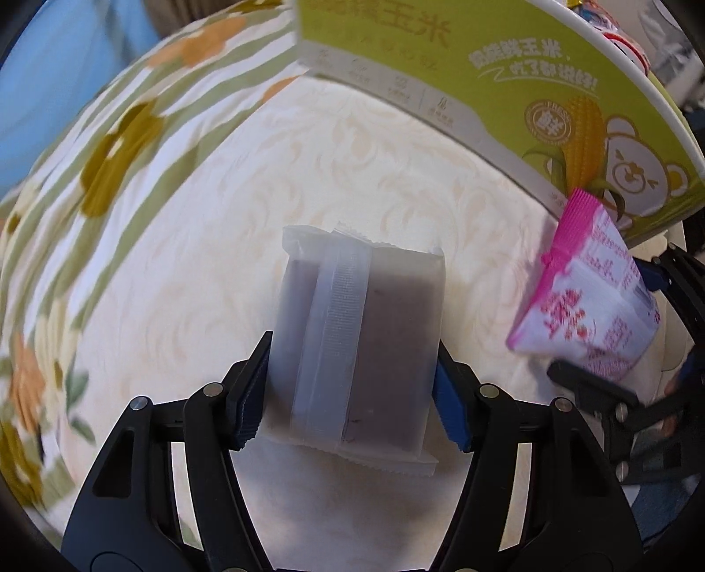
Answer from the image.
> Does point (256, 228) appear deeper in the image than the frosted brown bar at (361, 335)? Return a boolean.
True
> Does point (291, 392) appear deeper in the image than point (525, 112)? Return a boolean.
False
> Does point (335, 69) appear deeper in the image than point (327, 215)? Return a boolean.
True
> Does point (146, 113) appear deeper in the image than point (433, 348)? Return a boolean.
True
